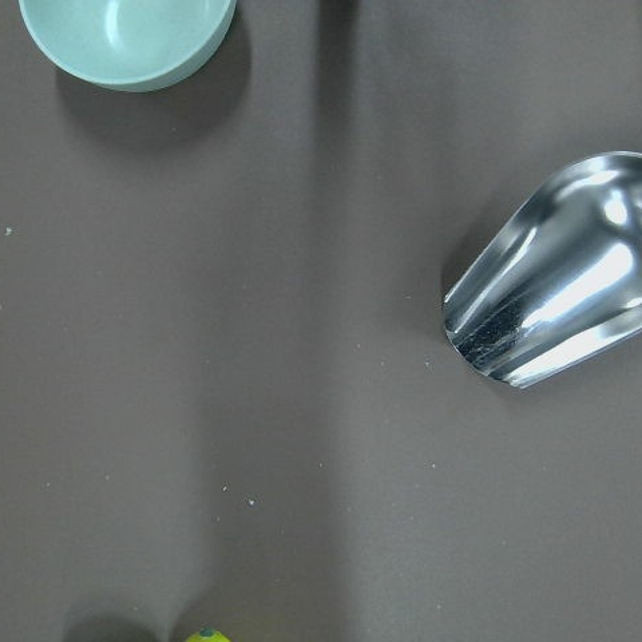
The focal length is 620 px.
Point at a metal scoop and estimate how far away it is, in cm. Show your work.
Position in the image: (603, 253)
Edges: (550, 178), (629, 336)
Apparent span = √((629 - 550)² + (336 - 178)²) = 177 px
Real span ≈ 9.9 cm
Distance from the camera = focal length · real span / apparent span = 620 · 9.9 / 177 = 34.7 cm
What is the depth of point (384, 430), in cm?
38.8
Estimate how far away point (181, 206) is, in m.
0.409
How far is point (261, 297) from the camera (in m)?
0.400
